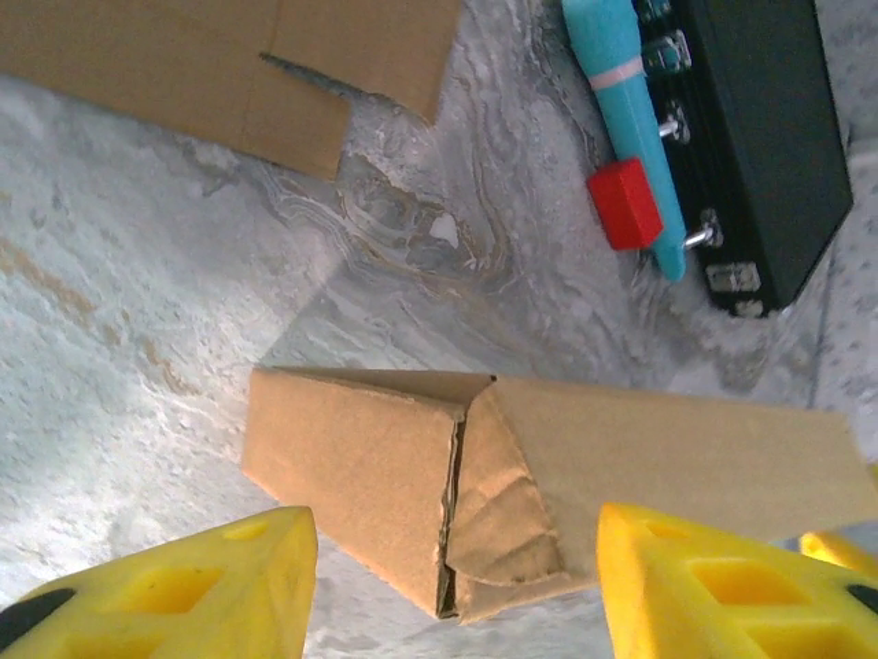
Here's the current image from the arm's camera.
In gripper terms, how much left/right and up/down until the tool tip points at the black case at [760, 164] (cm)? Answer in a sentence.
The alignment correction needed for the black case at [760, 164] in the end effector's frame is 24.5 cm to the right and 0.8 cm up.
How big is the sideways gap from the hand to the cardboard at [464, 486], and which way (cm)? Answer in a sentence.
The horizontal offset in the image from the tool tip to the cardboard at [464, 486] is 0.3 cm to the right.
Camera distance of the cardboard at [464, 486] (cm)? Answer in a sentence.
The picture puts the cardboard at [464, 486] at a depth of 12.8 cm.
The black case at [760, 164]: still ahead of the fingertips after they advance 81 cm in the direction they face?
no
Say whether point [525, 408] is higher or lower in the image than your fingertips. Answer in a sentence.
Point [525, 408] is higher in the image.
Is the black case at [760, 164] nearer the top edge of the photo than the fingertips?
Yes.
